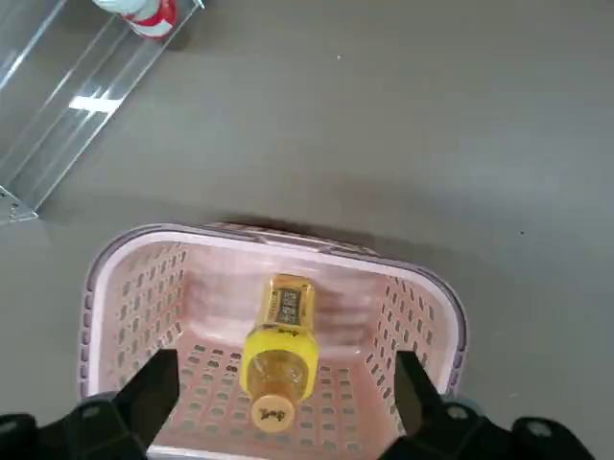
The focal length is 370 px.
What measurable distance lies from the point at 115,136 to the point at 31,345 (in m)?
0.293

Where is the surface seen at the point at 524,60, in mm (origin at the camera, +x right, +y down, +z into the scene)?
(243, -197, 415)

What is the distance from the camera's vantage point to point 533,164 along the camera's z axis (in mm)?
438

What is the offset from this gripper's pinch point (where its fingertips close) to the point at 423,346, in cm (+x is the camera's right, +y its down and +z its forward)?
(11.2, 4.9, 17.8)

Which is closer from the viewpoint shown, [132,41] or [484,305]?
[132,41]

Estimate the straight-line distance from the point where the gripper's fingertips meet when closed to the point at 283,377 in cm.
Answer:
12.2

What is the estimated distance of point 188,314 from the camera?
459 millimetres

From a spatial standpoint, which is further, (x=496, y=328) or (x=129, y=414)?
(x=496, y=328)

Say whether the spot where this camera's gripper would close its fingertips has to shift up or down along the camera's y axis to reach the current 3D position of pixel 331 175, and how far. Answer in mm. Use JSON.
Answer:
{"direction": "up", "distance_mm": 121}

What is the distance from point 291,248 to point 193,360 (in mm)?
228

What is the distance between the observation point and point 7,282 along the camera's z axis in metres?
0.458

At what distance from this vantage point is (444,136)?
1.412 ft

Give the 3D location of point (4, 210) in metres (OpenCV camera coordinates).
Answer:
(-0.359, -0.029, 0.435)

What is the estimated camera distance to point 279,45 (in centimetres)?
40.9

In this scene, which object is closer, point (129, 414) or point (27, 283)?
point (129, 414)

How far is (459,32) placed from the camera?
1.339 ft

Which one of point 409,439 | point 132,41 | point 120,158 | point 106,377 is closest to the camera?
point 409,439

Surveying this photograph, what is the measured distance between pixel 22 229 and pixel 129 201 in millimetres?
137

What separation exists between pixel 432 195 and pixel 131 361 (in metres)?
0.366

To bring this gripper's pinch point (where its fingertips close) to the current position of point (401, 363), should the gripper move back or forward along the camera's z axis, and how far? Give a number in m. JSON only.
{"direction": "back", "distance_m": 0.028}

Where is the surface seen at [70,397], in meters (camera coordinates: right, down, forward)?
(-0.316, 0.216, 0.490)

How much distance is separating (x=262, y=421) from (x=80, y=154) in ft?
1.202

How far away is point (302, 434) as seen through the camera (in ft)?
1.160

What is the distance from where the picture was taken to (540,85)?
42.0 cm

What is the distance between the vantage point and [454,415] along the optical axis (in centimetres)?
9.5

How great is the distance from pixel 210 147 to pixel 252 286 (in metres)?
0.173

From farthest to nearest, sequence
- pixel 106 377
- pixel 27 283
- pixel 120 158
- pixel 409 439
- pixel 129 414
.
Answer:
1. pixel 27 283
2. pixel 120 158
3. pixel 106 377
4. pixel 129 414
5. pixel 409 439
